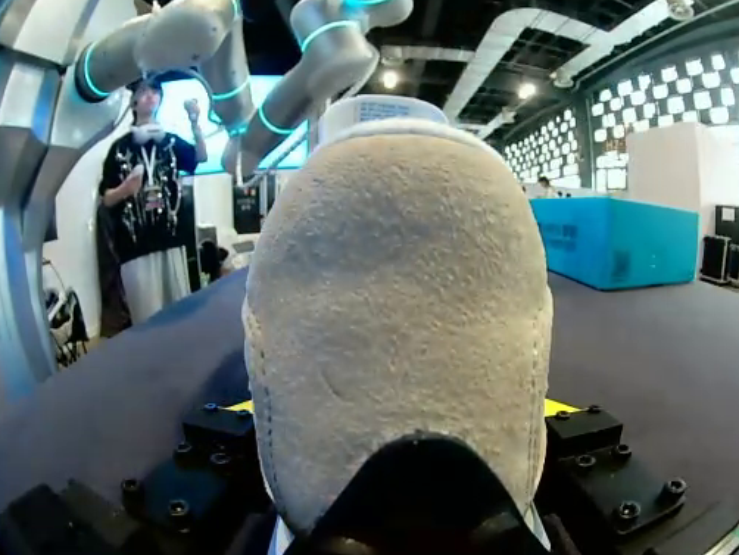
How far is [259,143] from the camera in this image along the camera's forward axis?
52.3 centimetres

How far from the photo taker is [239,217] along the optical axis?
14.742ft

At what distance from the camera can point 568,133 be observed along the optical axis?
5.555 metres

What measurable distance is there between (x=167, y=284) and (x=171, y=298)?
0.250 feet

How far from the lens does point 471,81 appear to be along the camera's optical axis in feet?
18.836

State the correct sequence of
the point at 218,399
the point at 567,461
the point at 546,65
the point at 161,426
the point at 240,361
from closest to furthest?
the point at 567,461
the point at 161,426
the point at 218,399
the point at 240,361
the point at 546,65

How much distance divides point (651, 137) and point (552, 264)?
5957mm

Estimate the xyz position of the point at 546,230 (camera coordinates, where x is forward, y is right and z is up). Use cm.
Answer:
(51.8, 33.7, 9.2)

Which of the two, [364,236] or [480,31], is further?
[480,31]

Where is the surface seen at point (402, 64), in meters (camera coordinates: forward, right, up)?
(5.702, 0.601, 4.762)

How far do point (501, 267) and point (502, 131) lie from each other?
867.2cm

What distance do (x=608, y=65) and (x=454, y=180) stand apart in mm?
7385

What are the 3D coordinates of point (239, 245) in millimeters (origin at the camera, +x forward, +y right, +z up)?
(3993, -1802, 439)

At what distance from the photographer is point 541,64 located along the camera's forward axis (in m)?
4.759

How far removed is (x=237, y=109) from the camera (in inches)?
18.83

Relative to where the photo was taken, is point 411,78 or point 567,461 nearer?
point 567,461

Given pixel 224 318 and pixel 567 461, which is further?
pixel 224 318

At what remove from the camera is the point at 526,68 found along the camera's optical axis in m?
5.115

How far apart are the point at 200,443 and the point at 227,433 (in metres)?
0.011

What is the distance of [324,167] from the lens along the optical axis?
6.2 centimetres

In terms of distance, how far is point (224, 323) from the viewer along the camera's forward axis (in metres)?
0.321

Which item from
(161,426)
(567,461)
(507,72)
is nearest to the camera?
(567,461)

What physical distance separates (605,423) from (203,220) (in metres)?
4.228
